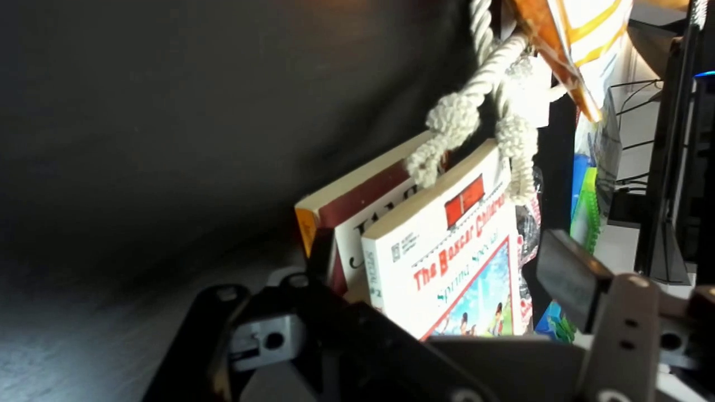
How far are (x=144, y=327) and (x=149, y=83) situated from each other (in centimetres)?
7.4

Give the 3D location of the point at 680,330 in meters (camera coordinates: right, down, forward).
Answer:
(0.087, 0.035, 0.111)

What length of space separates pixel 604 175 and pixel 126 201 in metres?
1.010

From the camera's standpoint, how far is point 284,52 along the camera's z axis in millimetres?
154

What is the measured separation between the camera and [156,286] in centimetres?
12.8

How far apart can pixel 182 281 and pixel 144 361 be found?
0.086ft

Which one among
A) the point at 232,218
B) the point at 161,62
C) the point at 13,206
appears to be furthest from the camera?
the point at 232,218

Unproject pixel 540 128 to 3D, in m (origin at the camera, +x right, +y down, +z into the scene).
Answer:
(0.174, -0.072, 0.397)

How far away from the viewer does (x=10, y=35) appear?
9.4 cm

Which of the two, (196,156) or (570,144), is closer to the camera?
(196,156)

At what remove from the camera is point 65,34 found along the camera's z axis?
0.335 feet

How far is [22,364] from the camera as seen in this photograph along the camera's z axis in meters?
0.104

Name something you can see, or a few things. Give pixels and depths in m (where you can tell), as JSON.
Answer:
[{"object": "book", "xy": [391, 278], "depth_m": 0.152}, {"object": "knotted white rope", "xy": [452, 120]}]

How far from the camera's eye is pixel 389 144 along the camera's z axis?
0.212m

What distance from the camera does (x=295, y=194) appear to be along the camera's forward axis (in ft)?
0.548

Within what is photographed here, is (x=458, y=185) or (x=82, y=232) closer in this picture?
(x=82, y=232)

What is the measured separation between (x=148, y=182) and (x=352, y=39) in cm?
10.7

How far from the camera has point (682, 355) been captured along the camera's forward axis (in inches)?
4.47
